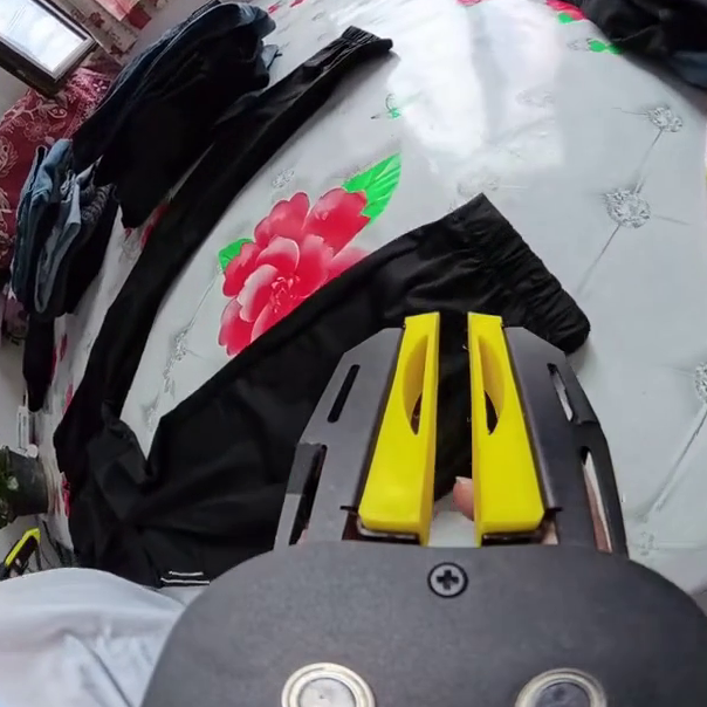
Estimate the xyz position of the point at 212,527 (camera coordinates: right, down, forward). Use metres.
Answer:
(-0.172, 0.199, 0.346)

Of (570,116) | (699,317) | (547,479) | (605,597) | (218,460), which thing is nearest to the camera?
(605,597)

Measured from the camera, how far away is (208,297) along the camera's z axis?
0.444 metres

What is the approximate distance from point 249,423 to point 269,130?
16.16 inches

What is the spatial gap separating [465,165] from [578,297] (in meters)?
0.173

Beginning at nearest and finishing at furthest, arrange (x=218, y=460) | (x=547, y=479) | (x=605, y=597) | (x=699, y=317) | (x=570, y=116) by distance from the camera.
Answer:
(x=605, y=597), (x=547, y=479), (x=699, y=317), (x=570, y=116), (x=218, y=460)

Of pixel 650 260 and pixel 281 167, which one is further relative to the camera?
pixel 281 167

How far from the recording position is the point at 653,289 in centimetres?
17.5

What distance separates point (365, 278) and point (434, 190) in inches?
4.36

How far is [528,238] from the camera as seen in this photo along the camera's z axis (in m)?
0.233

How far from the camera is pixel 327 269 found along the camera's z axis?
337 millimetres

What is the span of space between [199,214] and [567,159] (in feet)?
1.693

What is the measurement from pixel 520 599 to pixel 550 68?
0.463 metres

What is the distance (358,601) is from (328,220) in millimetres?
358

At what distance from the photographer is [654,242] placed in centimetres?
17.6

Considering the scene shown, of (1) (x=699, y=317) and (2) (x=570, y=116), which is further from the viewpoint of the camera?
(2) (x=570, y=116)

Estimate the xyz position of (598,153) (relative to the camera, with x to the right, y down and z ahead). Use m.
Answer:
(0.217, -0.185, 0.206)

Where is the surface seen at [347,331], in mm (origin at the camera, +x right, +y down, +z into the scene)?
(-6, -20, 306)

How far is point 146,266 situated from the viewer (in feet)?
1.746

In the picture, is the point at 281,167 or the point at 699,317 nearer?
the point at 699,317

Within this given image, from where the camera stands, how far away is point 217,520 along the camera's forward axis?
0.344 metres

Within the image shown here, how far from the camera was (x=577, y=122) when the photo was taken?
0.219 meters

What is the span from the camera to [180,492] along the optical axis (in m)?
0.393
